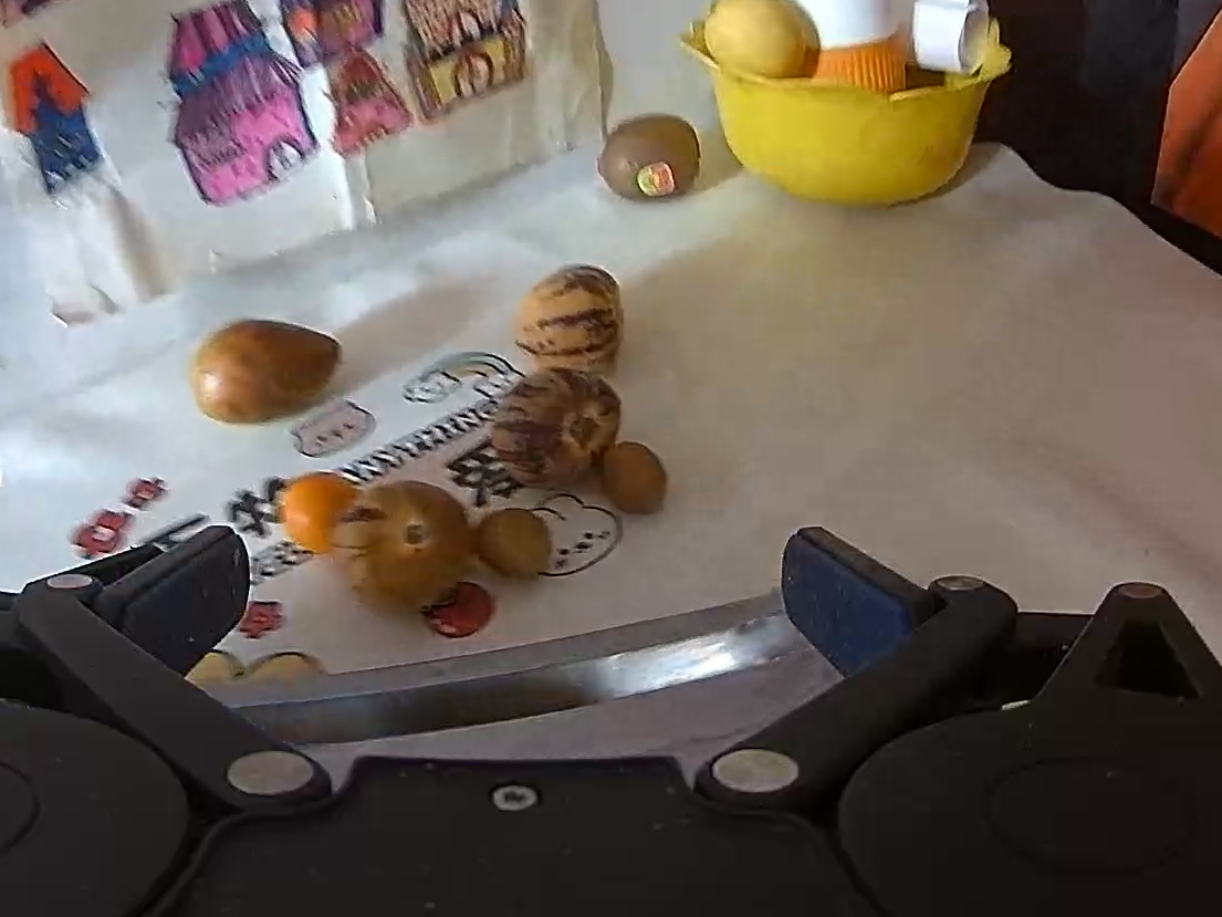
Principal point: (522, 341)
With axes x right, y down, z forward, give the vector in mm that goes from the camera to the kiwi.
(85, -112, 506)

